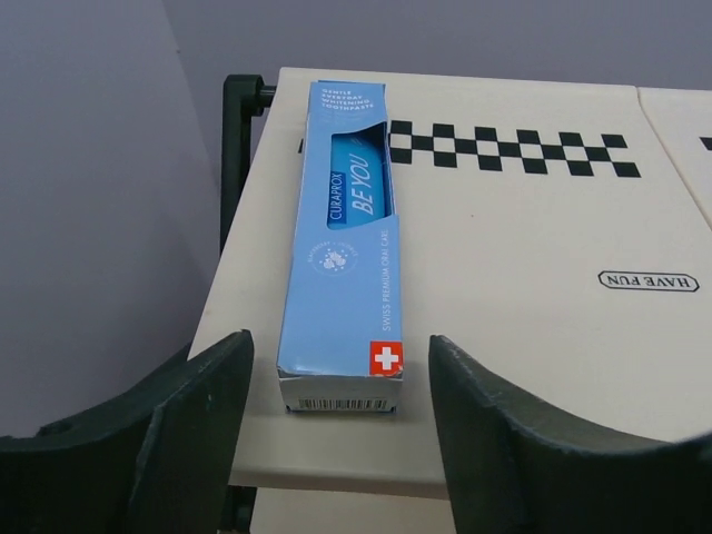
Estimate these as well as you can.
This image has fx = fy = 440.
Prompt: how far is the hand from the light blue carton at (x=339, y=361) at the finger tips
[centimetres]
Response: Around 2.5 centimetres.

